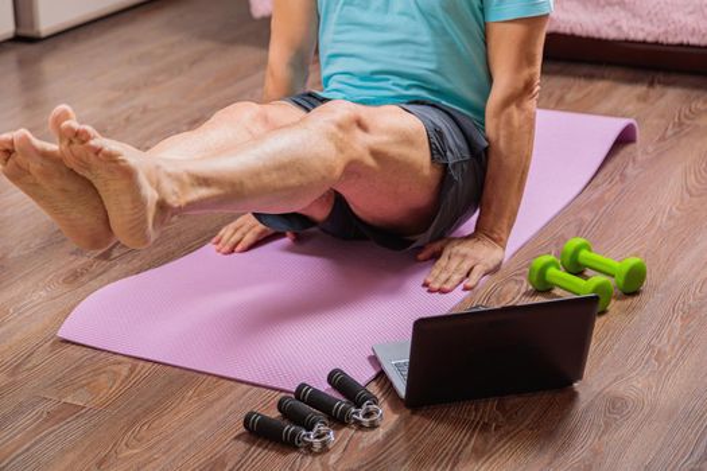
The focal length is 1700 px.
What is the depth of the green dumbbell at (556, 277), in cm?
330.1
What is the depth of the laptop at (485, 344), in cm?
288.9
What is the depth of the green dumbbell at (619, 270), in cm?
335.3
